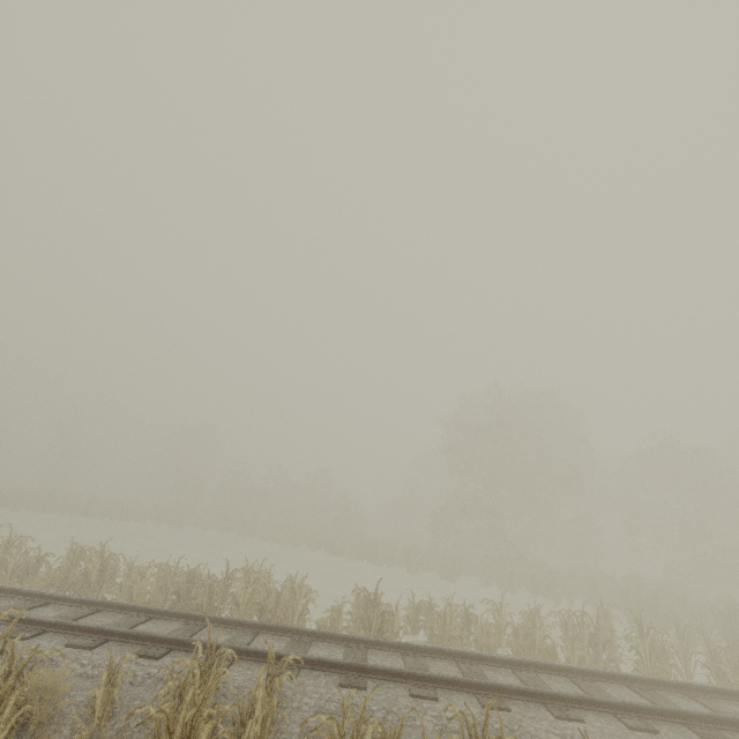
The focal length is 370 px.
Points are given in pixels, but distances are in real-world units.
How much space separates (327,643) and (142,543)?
81.5 feet

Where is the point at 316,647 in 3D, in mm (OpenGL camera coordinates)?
(-1138, -6012, -8000)

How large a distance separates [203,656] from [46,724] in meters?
2.36

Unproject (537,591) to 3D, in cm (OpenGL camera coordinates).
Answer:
(990, -1310, -2178)

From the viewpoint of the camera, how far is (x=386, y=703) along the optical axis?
19.8 feet

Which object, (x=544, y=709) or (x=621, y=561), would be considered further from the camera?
(x=621, y=561)

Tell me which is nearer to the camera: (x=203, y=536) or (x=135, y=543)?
(x=135, y=543)

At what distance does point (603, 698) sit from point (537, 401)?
94.4 feet

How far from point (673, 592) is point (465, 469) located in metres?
13.1

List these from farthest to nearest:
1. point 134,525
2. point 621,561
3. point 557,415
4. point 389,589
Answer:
point 621,561
point 134,525
point 557,415
point 389,589

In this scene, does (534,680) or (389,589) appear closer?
(534,680)

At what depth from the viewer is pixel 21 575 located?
11.8m

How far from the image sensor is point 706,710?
7297 mm

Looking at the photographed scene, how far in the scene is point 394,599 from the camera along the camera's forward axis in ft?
59.7

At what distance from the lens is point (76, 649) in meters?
6.50

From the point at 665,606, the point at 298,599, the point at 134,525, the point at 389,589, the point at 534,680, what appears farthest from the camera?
the point at 134,525

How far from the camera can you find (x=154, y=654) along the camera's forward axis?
21.6ft

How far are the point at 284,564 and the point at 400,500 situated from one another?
72.4 ft

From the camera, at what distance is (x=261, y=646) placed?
302 inches

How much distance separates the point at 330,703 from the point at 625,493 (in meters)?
32.0
